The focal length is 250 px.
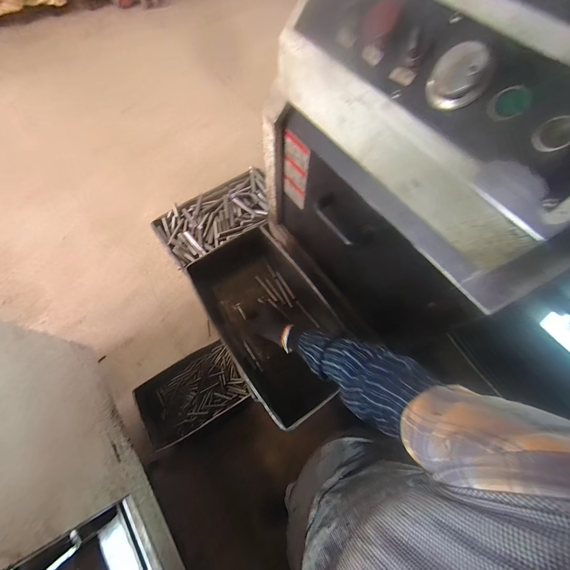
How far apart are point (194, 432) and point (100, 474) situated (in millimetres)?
813

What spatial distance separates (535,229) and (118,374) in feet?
5.630

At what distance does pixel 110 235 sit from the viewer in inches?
73.45

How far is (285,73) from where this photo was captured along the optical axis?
0.428 meters

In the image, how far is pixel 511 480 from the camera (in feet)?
0.558

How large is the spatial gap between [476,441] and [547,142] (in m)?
0.271

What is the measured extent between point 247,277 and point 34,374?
525mm

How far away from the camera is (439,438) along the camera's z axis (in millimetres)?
233

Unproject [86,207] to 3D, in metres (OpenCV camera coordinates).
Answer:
(-1.561, -0.608, 1.990)

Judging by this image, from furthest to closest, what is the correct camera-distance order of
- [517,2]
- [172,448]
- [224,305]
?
[172,448], [224,305], [517,2]

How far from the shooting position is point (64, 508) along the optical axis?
405 millimetres

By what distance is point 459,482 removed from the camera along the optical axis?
0.203 metres

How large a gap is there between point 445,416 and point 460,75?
33.0 centimetres

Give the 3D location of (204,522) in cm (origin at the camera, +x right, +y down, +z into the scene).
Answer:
(-35.9, 106.6, 113.6)

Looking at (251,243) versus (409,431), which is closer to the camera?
(409,431)

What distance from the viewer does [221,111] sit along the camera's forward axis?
2.276 m

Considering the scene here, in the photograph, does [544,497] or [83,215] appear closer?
[544,497]

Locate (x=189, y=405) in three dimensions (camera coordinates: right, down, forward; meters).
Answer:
(-0.492, 0.616, 1.300)

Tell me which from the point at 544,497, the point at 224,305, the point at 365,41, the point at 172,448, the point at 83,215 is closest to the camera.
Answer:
the point at 544,497

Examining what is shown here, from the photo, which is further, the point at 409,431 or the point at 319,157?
the point at 319,157

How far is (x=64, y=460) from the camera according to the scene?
453mm

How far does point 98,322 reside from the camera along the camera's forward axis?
1.595 m

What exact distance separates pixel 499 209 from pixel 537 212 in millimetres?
29
